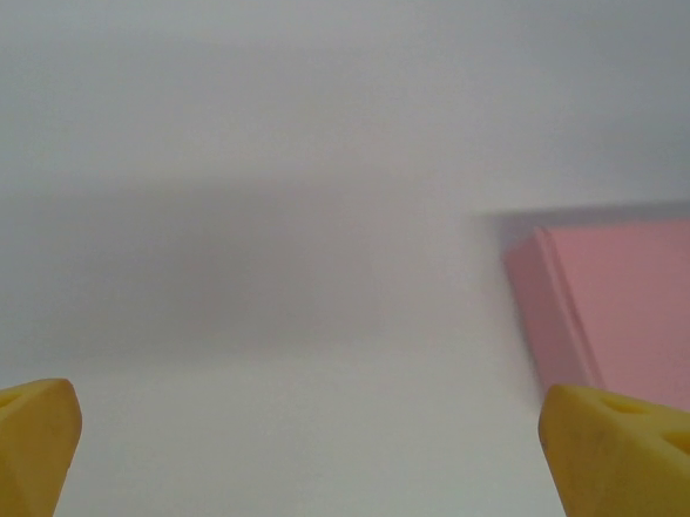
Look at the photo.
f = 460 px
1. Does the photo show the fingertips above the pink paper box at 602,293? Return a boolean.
False.
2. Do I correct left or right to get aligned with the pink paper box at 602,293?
Relative to my fingers, the pink paper box at 602,293 is on my right.
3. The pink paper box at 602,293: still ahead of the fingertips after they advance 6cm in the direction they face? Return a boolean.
True
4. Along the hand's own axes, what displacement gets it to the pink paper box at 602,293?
In the end effector's own frame, reaching the pink paper box at 602,293 takes a move of 15.1cm to the right, 6.2cm down and 13.8cm forward.
